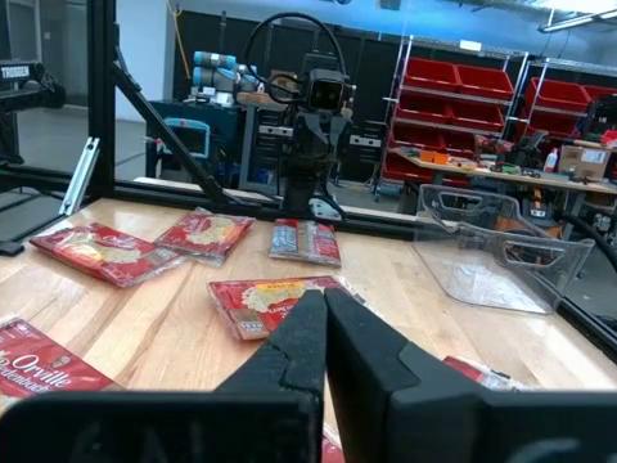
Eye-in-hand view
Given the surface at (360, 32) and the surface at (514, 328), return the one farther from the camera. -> The surface at (360, 32).
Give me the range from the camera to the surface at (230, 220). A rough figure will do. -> 0.66 metres.
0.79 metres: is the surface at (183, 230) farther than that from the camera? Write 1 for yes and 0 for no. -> 0
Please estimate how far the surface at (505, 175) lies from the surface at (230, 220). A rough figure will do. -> 2.77 metres.
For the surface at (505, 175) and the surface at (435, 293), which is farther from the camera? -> The surface at (505, 175).
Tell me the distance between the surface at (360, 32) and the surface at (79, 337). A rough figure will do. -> 4.44 metres.
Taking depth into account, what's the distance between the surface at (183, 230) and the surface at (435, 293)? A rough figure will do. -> 0.36 metres.
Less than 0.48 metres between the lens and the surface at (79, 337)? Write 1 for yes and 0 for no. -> 1
